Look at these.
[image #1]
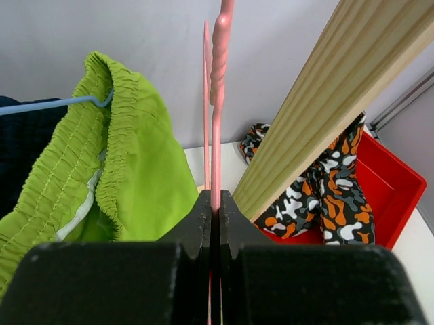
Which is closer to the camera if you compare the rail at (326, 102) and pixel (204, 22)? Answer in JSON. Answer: {"value": "rail at (326, 102)"}
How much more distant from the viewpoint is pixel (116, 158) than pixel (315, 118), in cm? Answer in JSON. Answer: {"value_cm": 4.9}
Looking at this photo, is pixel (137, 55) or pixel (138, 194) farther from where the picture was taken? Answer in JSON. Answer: {"value": "pixel (137, 55)"}
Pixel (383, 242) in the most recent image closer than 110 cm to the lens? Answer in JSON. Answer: {"value": true}
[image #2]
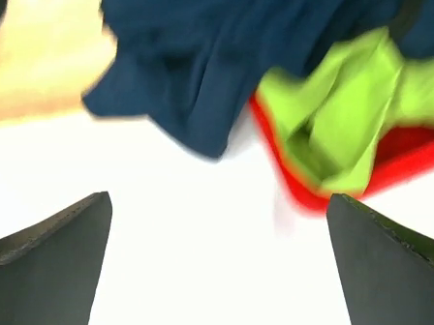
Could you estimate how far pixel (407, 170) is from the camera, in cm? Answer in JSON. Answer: {"value_cm": 20.9}
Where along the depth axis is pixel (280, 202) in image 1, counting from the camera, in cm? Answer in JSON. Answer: {"value_cm": 57.1}
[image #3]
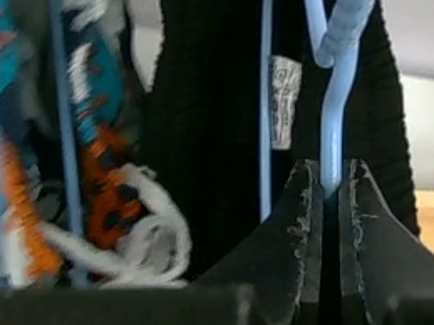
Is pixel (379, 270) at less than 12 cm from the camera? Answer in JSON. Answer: {"value": true}
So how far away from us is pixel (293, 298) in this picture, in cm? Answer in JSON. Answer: {"value_cm": 7.4}
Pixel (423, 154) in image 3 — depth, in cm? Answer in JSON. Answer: {"value_cm": 64.0}
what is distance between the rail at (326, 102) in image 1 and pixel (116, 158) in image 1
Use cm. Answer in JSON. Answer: {"value_cm": 17.4}
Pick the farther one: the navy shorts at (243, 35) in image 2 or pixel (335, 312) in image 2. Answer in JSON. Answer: {"value": "pixel (335, 312) in image 2"}
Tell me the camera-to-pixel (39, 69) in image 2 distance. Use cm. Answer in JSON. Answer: {"value_cm": 48.1}
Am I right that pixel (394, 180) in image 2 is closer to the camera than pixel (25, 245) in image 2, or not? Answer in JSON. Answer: {"value": false}
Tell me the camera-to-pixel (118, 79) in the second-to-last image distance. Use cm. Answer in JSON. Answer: {"value_cm": 32.3}
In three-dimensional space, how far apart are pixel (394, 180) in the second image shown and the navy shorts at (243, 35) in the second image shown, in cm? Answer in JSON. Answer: {"value_cm": 12.1}
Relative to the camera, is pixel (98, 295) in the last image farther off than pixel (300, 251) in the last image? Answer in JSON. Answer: {"value": false}
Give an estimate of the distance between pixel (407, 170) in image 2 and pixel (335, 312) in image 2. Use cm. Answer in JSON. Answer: {"value_cm": 12.5}
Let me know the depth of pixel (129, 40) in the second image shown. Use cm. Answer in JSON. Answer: {"value_cm": 29.0}
